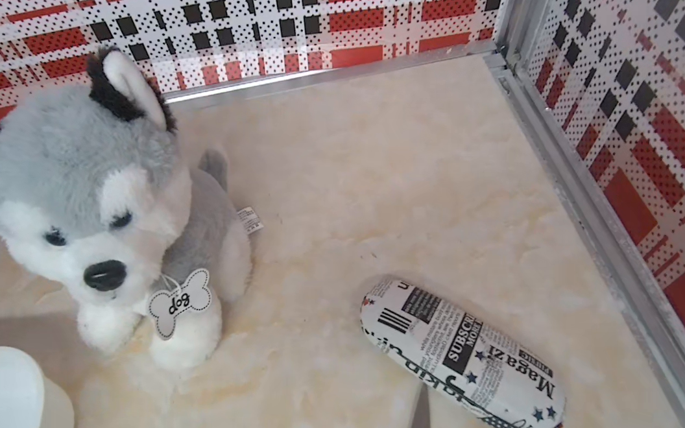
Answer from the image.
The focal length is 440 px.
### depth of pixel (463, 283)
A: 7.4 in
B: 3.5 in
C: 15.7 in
C

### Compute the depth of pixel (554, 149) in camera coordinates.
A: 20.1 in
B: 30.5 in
A

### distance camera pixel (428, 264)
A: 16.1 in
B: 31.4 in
A

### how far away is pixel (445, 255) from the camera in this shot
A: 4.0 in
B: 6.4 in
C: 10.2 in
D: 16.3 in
D

